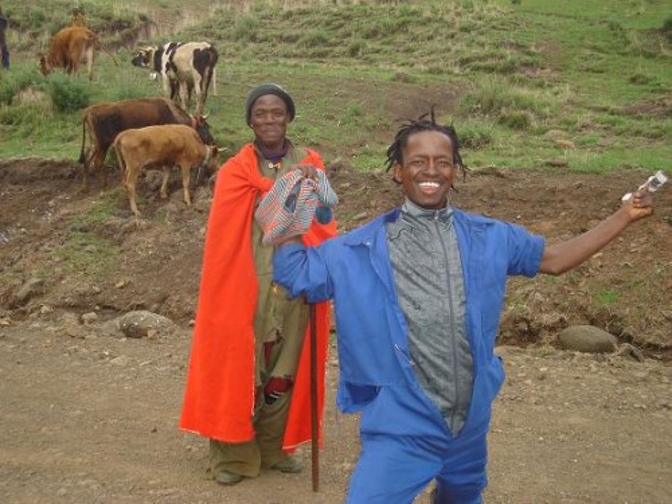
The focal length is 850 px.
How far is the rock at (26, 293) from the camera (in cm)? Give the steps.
Edges: (8, 306), (44, 280)
Actual span ≈ 42.6 cm
Span in the image = √((44 - 8)² + (306 - 280)²) = 44 px
Depth = focal length · actual span / span in the image = 850 · 42.6 / 44 = 823.0 cm
